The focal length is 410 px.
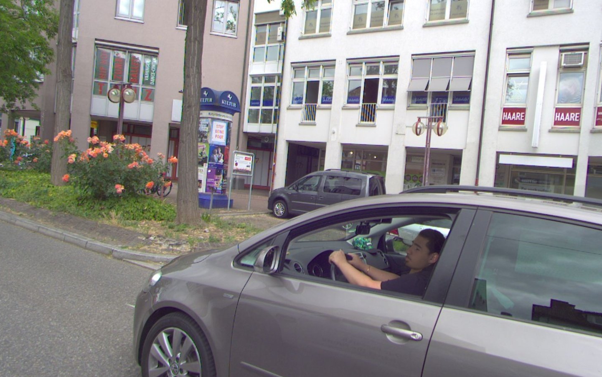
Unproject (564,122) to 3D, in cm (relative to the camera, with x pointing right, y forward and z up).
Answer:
(966, 1428, 232)

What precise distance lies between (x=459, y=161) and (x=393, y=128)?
13.5 ft

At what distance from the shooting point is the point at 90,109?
2395 cm

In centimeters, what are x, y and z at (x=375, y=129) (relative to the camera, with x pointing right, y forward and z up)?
(341, 1848, 255)

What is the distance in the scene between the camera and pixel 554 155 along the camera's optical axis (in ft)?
47.5

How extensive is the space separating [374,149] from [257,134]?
813cm

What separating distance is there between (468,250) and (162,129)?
78.8 ft

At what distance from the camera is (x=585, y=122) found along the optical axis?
45.0 feet

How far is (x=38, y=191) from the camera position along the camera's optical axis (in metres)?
10.9

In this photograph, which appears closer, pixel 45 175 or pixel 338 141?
pixel 45 175

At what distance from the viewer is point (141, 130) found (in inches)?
1065

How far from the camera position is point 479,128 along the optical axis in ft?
51.8

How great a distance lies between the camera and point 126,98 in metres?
15.5

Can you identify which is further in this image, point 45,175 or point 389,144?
point 389,144

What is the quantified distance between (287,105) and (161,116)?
304 inches

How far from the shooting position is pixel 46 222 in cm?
867

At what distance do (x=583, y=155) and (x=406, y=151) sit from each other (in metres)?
6.73

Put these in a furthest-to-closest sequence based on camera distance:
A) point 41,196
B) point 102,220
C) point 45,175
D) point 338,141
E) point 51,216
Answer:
1. point 338,141
2. point 45,175
3. point 41,196
4. point 51,216
5. point 102,220

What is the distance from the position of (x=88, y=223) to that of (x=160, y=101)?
679 inches

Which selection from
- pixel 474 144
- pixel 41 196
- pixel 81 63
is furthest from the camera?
pixel 81 63

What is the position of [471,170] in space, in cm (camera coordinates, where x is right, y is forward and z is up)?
(683, 1592, 70)

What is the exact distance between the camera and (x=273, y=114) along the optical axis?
23.3 meters

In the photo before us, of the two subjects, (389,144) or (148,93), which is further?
(148,93)
